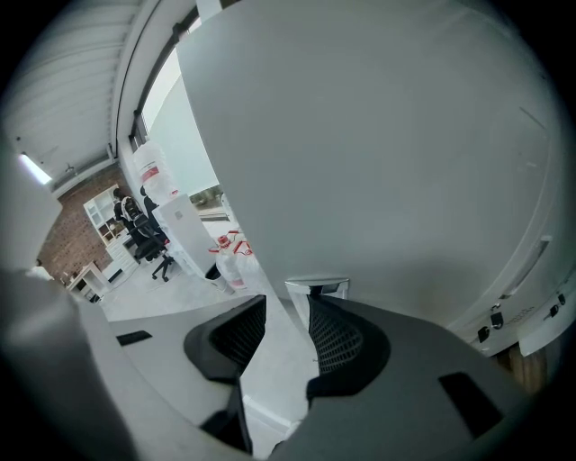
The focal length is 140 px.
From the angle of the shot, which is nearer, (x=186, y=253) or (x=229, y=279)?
(x=229, y=279)

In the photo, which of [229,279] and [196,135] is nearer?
[229,279]

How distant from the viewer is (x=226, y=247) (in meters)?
0.790

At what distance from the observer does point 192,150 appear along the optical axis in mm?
1171

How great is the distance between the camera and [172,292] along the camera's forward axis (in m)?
1.192

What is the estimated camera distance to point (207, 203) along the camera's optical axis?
5.738 feet

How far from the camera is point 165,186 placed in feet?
2.830

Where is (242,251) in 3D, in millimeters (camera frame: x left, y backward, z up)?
(234, -701, -129)

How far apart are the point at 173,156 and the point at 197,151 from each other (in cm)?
63.2

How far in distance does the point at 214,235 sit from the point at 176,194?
1.675 feet

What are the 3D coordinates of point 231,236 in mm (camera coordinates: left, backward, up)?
(362, -865, -59)

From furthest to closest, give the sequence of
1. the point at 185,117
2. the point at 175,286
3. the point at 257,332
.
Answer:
the point at 175,286, the point at 185,117, the point at 257,332

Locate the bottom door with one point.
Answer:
(379, 162)

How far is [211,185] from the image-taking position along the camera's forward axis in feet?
4.464

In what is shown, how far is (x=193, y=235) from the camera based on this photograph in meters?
1.044

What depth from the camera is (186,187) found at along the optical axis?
62.83 inches

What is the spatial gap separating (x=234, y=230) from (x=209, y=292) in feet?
2.295

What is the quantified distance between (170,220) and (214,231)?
0.471m
